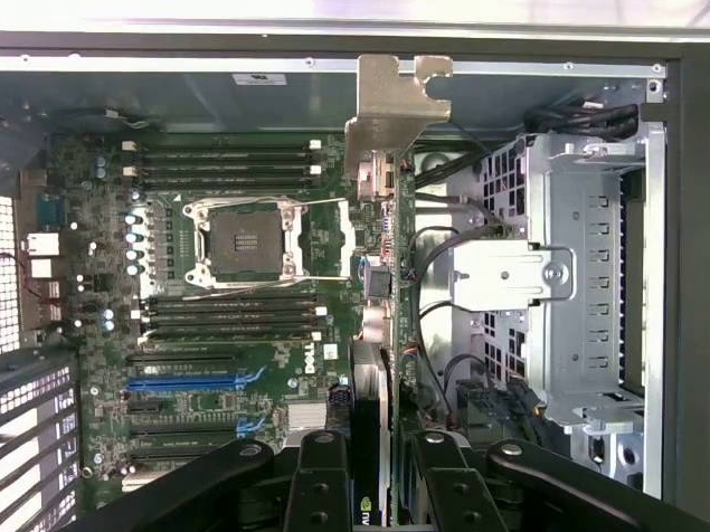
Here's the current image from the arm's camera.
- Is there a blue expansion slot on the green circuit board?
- Yes, there is a blue slot on the green circuit board.
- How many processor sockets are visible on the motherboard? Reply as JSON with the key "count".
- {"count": 1}
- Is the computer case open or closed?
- The computer case is open, with its insides exposed.
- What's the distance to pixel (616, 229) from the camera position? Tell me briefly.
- It's 0.310 m away.
